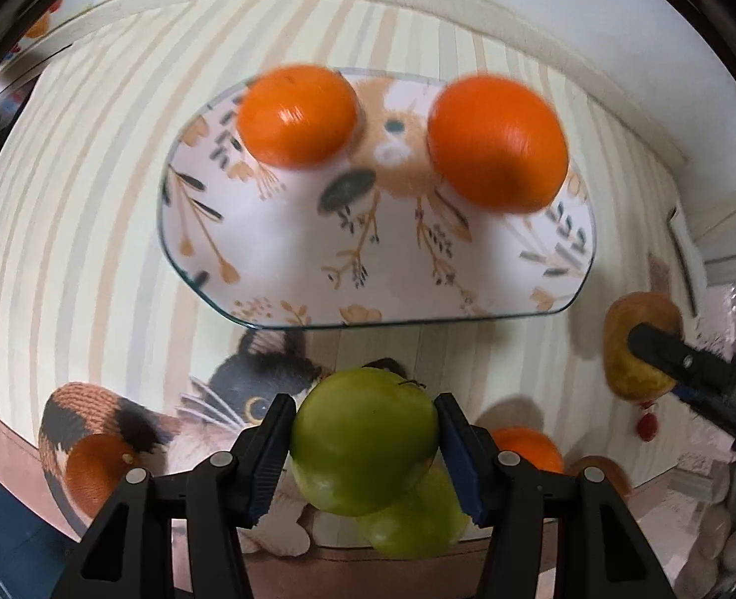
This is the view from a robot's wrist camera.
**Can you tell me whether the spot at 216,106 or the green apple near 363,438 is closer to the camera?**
green apple near 363,438

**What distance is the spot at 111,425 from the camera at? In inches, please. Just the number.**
5.2

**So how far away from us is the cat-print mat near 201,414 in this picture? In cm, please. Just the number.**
14.6

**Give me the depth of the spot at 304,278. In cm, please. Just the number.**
15.4

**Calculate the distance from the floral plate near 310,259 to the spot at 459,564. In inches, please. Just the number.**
9.5

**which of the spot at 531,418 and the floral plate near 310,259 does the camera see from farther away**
spot at 531,418

